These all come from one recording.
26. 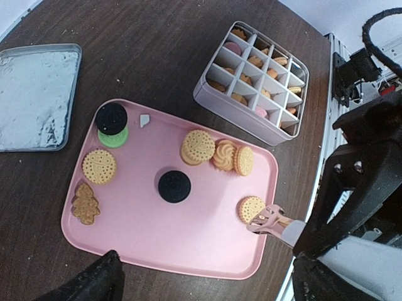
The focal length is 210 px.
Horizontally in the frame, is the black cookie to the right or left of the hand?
left

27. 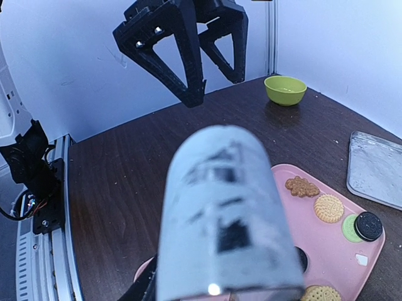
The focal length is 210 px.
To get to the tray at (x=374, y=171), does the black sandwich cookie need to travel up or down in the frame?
up

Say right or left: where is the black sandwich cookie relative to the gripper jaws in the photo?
right

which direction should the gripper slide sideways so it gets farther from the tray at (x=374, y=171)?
left

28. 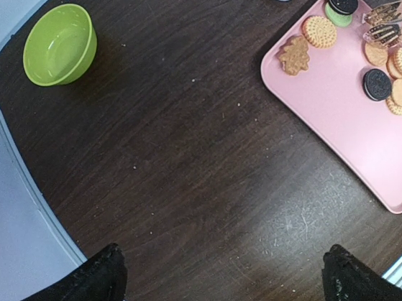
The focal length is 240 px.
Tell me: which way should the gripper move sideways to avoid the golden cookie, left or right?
left

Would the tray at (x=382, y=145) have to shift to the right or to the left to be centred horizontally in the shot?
left

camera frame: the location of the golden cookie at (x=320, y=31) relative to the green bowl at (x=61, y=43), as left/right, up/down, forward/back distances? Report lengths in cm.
right: 36.1 cm; up: 0.6 cm; forward: 0.7 cm

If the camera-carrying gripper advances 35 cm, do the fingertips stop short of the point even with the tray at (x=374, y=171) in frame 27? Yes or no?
no

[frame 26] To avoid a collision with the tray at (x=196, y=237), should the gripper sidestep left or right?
right

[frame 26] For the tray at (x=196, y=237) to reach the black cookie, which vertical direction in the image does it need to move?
up

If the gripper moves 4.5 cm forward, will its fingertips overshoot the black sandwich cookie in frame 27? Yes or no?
no

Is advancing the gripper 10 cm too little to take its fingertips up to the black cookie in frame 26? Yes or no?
yes

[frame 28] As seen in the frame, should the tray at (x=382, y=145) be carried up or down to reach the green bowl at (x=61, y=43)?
up

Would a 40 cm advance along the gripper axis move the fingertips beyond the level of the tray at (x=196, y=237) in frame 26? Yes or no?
yes

